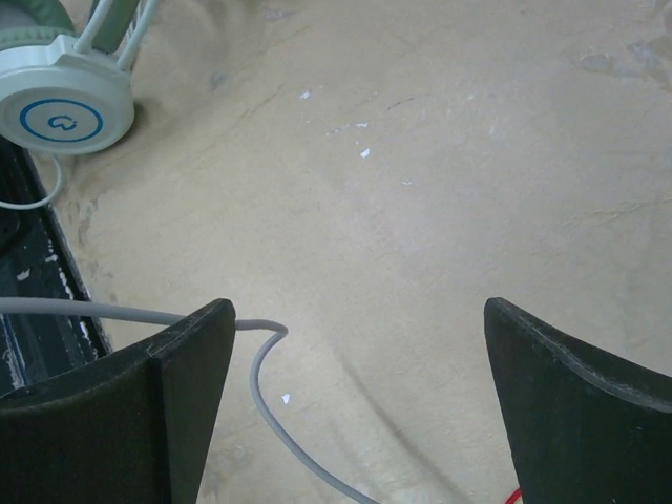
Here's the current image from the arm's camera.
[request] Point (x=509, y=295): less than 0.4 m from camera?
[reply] yes
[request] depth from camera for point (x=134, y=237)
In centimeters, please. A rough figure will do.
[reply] Roughly 36 cm from the viewpoint.
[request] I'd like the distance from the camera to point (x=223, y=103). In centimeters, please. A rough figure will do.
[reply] That's 36 cm.
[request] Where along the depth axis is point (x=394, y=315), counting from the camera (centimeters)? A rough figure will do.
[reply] Looks like 27 cm.
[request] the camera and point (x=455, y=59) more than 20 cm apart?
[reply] yes
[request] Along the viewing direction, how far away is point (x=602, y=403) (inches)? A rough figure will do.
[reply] It's roughly 3 in from the lens.
